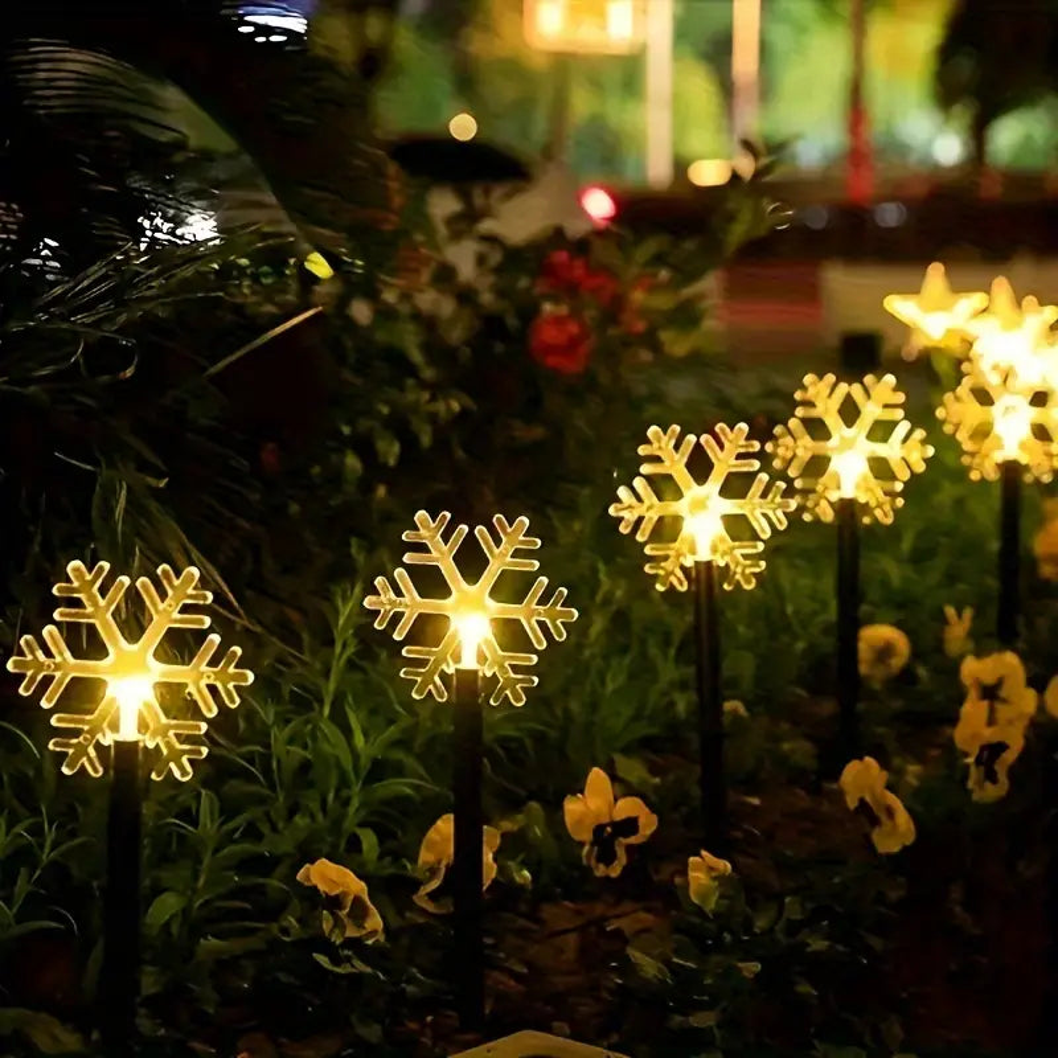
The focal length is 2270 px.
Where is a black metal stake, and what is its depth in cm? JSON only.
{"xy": [468, 851], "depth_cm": 129.6}
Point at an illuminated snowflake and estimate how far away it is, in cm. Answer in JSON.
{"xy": [130, 668], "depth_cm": 121.1}
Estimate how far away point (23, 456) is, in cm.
138.1
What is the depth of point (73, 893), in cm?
139.5
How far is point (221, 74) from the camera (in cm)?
130.3
